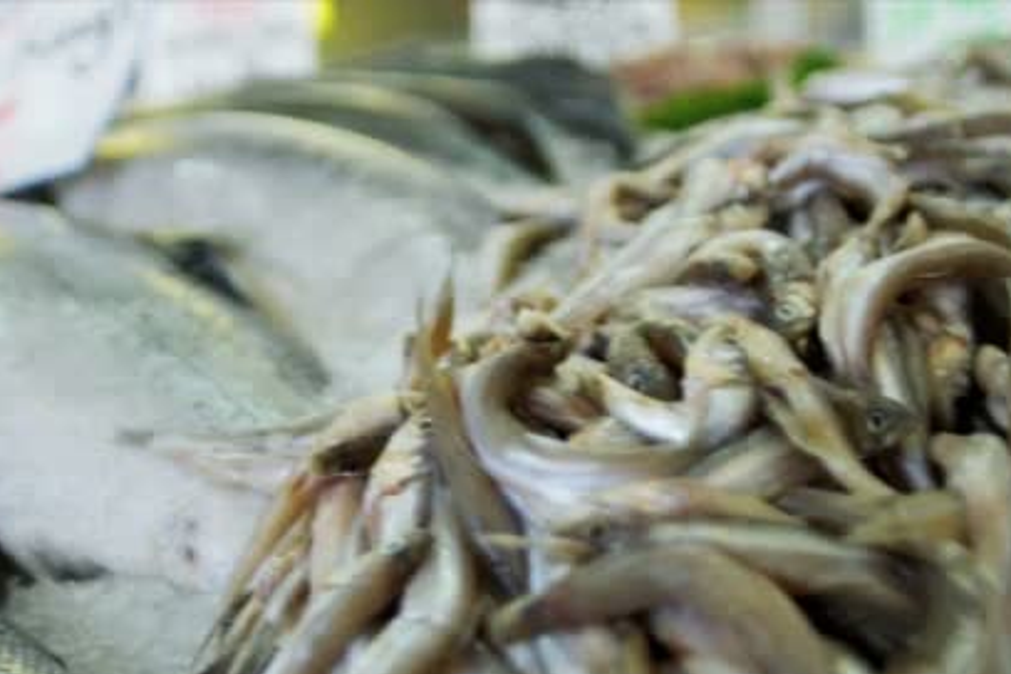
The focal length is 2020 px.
### what depth is the large whole fish at 296,221 at
Use centimetres. Answer in a sentence.
The camera is 110.9 cm from the large whole fish at 296,221.

### Is the spot at pixel 618,665 nearer the camera than the spot at pixel 38,40 is?
yes

### What's the distance between the spot at pixel 754,481 and the large whole fish at 296,221, in centimetres? Answer in a sentence.
That's roughly 47.8 cm.

### Report the depth value at the spot at pixel 367,110. Use centimetres. Tell me briefly.
Somewhere near 123.2 cm.

### Depth to the spot at pixel 754,481, please. Use centimetres. Tell me briefly.
70.3 cm.

### Kindly provide the distance between the spot at pixel 618,665 and the spot at pixel 38,40. Use centimetres. Tell me briefly.
Approximately 66.0 cm.

